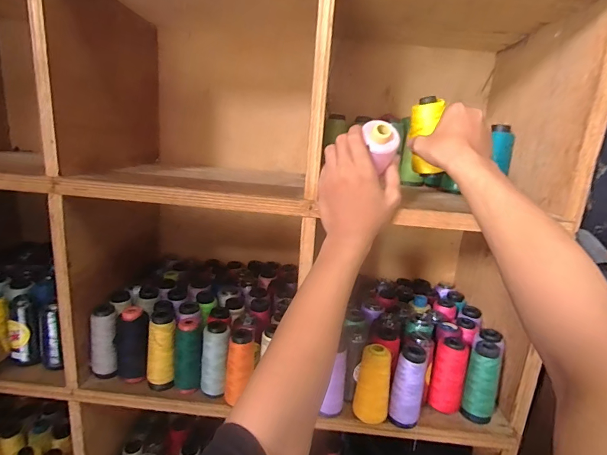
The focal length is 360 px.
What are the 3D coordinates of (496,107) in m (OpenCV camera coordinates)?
(0.363, -0.227, 0.681)

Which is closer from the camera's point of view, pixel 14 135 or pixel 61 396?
pixel 61 396

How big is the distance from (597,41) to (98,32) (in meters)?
0.67

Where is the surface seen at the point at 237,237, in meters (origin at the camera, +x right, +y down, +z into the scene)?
(-0.160, 0.025, 0.850)

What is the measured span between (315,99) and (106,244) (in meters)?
0.43

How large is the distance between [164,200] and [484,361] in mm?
517

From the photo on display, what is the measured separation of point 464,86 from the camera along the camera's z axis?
680 mm

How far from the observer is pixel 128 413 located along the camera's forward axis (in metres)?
0.64

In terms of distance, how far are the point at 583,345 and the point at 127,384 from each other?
57.7cm

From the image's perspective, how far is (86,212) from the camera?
1.703ft

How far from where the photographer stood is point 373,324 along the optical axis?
0.62 metres

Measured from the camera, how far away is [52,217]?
47.5cm

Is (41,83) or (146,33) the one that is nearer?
(41,83)

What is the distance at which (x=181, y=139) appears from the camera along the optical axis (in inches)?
33.07

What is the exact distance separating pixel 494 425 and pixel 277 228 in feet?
1.85

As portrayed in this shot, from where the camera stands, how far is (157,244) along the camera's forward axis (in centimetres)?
76.7

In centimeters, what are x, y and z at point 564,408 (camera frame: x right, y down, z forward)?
(18.1, 12.6, 25.1)

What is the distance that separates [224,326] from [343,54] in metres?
0.54

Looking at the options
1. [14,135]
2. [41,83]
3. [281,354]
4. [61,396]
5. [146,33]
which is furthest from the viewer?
[14,135]

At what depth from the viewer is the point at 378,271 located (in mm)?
799

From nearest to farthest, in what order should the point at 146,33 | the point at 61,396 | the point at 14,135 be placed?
the point at 61,396 < the point at 146,33 < the point at 14,135

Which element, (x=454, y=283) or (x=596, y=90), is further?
(x=454, y=283)

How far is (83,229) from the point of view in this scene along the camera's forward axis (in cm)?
52.4
